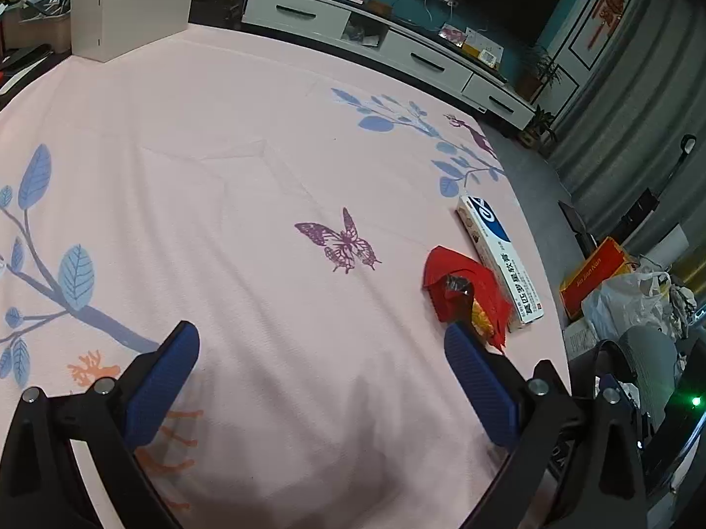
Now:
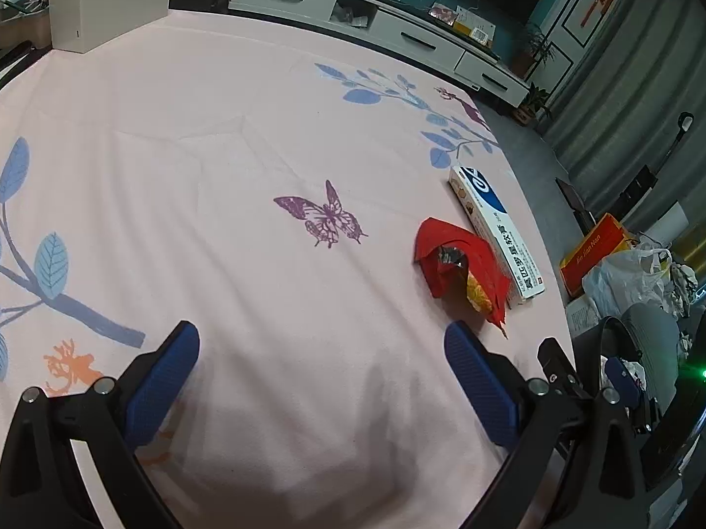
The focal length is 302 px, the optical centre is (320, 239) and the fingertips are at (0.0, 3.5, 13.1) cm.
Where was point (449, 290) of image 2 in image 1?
[454, 315]
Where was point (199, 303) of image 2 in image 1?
[223, 320]
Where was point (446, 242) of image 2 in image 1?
[454, 271]
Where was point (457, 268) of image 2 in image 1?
[463, 296]
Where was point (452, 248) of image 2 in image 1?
[459, 276]
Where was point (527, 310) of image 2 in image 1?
[526, 334]
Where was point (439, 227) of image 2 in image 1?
[447, 256]
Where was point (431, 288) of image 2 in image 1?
[438, 312]
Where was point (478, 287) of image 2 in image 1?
[482, 313]
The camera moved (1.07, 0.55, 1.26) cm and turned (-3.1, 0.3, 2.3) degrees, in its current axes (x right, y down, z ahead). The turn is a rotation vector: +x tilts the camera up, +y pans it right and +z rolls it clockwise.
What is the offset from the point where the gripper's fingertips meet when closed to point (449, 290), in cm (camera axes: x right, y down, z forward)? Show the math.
Same point in image 1: (454, 315)
Lens distortion: too large to triangulate
Depth by eye: about 19.4 cm
Right of the camera: about 8.9 cm
Down from the camera: about 3.6 cm
Offset = (right, down, depth) - fingertips = (8.9, 3.6, 19.4) - (0.0, 3.5, 13.1) = (8.9, 0.1, 6.3) cm
Between the fingers? no
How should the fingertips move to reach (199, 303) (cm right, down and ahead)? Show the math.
Same point in image 1: (223, 320)
Lens distortion: too large to triangulate
Depth by eye: about 14.2 cm
Right of the camera: about -6.1 cm
Down from the camera: about 3.3 cm
Offset = (right, down, depth) - fingertips = (-6.1, 3.3, 14.2) - (0.0, 3.5, 13.1) = (-6.1, -0.2, 1.1) cm
Between the fingers? no
